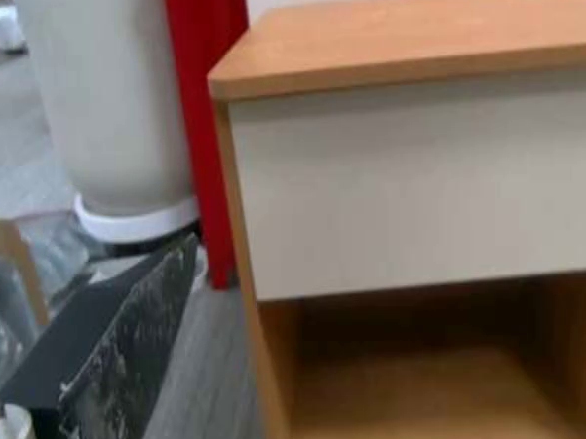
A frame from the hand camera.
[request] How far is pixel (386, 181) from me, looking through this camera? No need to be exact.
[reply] 41cm.
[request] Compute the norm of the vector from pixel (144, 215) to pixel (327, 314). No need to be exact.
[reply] 52cm.
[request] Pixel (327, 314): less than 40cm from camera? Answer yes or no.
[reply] No.
